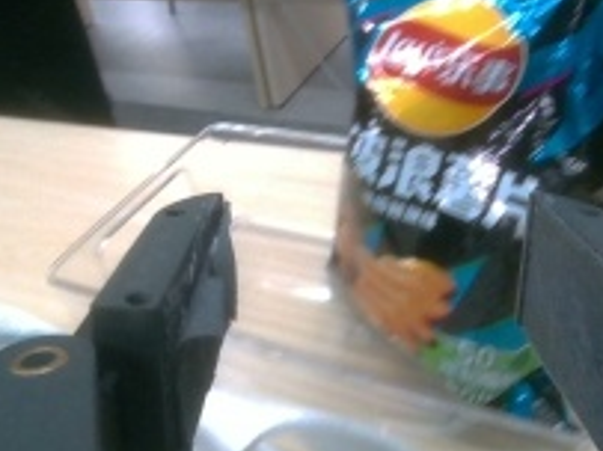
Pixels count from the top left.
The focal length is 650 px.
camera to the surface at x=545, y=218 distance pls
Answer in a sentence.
Its depth is about 0.092 metres.
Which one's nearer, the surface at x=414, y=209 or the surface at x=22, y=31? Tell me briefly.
Looks like the surface at x=414, y=209.
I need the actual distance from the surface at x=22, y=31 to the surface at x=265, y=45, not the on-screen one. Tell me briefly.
roughly 0.616 metres
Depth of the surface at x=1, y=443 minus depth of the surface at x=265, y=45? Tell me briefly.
Roughly -1.700 metres.
